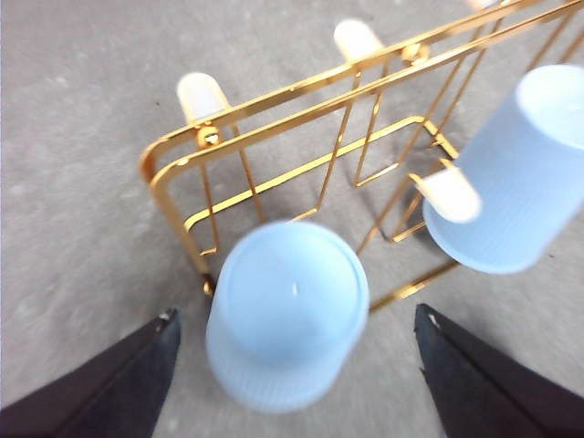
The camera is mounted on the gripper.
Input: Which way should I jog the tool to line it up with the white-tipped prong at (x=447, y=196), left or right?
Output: right
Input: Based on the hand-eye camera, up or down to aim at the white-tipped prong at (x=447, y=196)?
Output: up
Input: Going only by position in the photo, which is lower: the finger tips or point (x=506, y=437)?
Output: point (x=506, y=437)
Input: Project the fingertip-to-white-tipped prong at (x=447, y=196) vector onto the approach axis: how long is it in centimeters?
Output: 6.5 centimeters
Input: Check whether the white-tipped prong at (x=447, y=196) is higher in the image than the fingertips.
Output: yes
